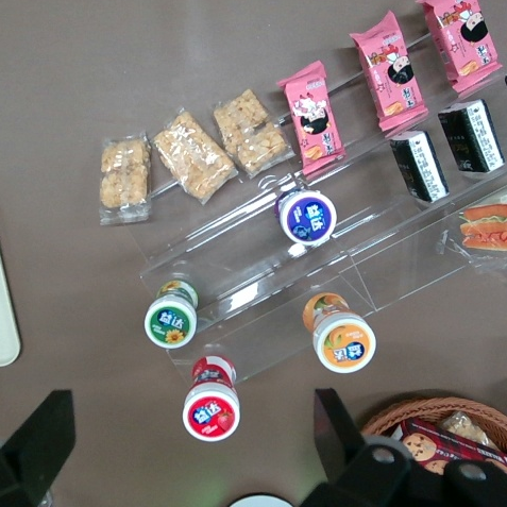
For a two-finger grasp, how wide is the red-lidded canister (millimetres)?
51 millimetres
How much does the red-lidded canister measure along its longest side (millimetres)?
91 millimetres
